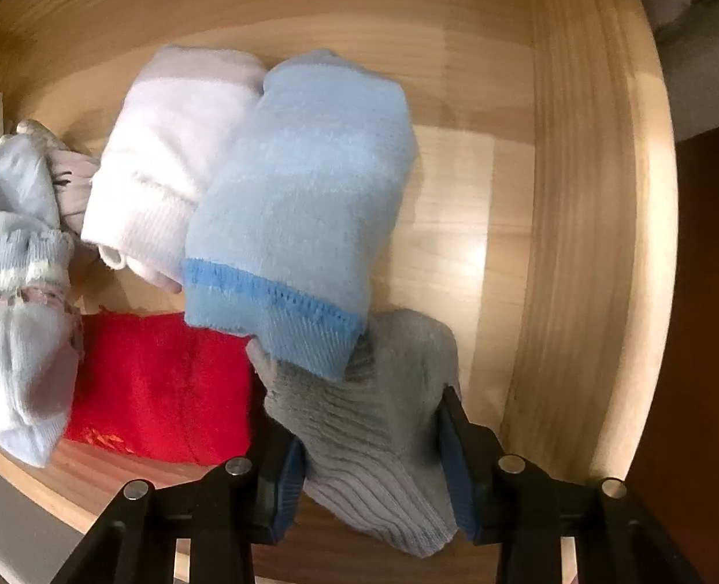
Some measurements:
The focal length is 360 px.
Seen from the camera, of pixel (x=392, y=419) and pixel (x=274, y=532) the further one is pixel (x=392, y=419).
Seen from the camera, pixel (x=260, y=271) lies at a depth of 0.087 meters.
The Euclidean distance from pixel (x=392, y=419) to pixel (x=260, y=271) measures 0.051 meters.
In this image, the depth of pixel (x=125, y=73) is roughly 0.148 meters.
